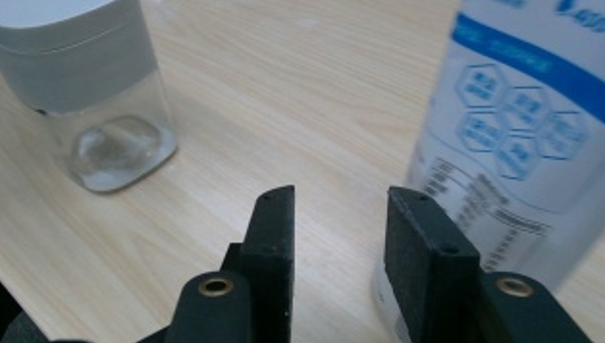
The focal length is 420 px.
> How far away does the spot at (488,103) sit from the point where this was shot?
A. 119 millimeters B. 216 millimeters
A
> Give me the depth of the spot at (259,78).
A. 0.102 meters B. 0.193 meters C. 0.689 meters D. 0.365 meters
D
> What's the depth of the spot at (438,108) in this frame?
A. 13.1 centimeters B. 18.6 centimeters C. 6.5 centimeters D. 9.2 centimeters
A
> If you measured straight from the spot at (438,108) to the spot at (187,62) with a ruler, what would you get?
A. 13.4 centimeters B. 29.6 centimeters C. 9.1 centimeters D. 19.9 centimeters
B
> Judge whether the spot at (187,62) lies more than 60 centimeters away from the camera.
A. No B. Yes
A
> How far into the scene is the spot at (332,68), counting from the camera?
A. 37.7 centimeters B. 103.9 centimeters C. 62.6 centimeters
A
